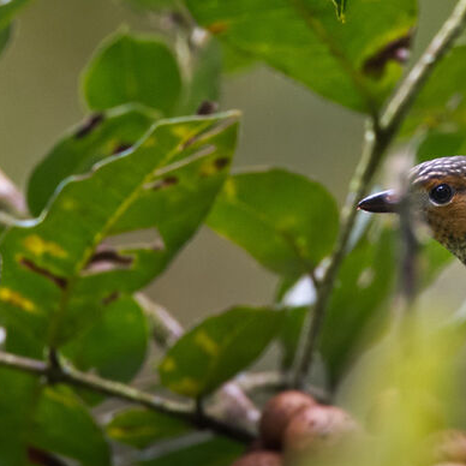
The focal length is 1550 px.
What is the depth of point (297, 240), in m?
0.499
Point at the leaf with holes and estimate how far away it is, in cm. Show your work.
Location: (114, 228)
Edges: (9, 322), (237, 118)
Span in the image = sqrt((237 - 9)**2 + (322 - 118)**2) = 306 px
Real span ~ 8.9 cm
Distance from the camera = focal length * real span / span in the image = 1550 * 8.9 / 306 = 45.1 cm
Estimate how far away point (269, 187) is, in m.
0.483
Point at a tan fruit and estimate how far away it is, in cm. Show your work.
Location: (317, 431)
Edges: (282, 443), (354, 420)
Span in the image = sqrt((354 - 282)**2 + (443 - 420)**2) = 76 px
Real span ~ 2.1 cm
Distance from the camera = focal length * real span / span in the image = 1550 * 2.1 / 76 = 42.8 cm
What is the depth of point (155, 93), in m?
0.559
